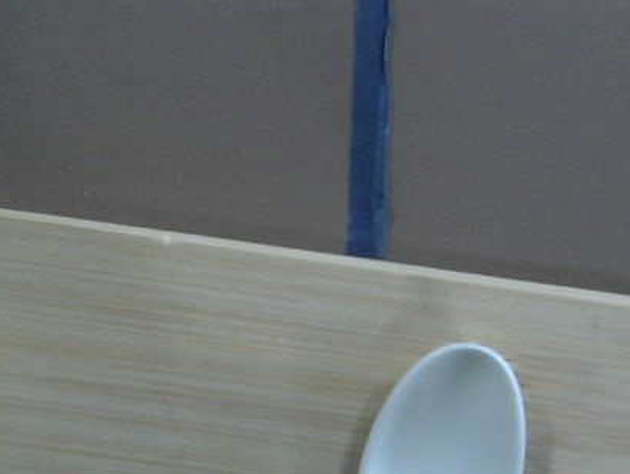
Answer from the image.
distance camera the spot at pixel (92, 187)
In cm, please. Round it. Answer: 19 cm
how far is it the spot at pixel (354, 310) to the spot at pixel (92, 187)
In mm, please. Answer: 74 mm
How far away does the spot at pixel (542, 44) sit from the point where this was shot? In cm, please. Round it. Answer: 18 cm
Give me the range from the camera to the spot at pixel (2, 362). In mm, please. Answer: 172 mm
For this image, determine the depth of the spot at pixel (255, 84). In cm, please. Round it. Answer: 19 cm
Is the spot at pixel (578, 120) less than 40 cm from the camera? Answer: Yes
